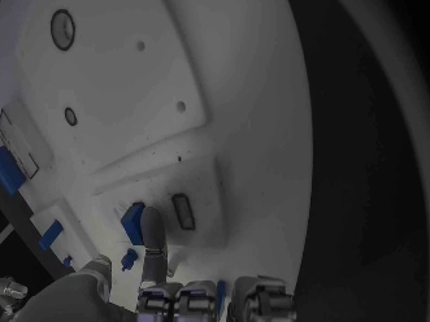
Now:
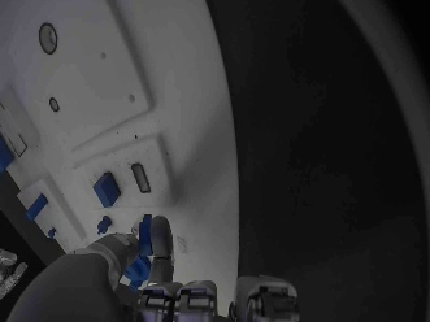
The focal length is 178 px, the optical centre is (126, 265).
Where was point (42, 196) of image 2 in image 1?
[56, 223]
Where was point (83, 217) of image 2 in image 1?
[104, 248]
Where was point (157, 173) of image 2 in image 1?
[208, 207]
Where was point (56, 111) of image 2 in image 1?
[73, 124]
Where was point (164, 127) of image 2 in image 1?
[220, 148]
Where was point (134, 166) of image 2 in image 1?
[176, 197]
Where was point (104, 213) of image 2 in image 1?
[130, 246]
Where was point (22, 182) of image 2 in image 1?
[35, 206]
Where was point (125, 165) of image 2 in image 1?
[163, 195]
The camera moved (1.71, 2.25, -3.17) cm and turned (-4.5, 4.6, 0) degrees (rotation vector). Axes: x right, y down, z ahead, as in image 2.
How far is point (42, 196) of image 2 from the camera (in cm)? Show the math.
Match in image 1: (56, 223)
Lens distortion: too large to triangulate
Depth ≈ 25.9 cm
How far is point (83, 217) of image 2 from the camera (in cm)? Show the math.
Match in image 1: (104, 248)
Lens distortion: too large to triangulate
Depth ≈ 27.1 cm
